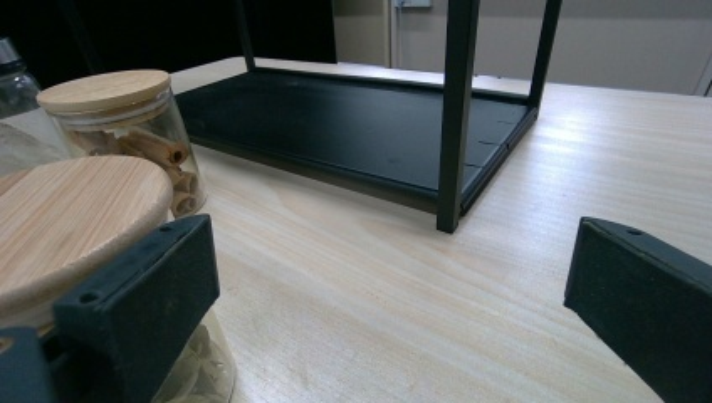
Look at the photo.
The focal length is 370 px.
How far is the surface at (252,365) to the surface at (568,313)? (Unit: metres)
0.095 metres
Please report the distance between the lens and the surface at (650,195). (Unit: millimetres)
160 millimetres
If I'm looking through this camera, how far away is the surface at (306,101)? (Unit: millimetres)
274 millimetres
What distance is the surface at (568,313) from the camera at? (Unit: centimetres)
11.1 centimetres
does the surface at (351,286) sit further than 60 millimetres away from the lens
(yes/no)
yes
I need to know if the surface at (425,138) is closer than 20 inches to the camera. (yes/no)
yes
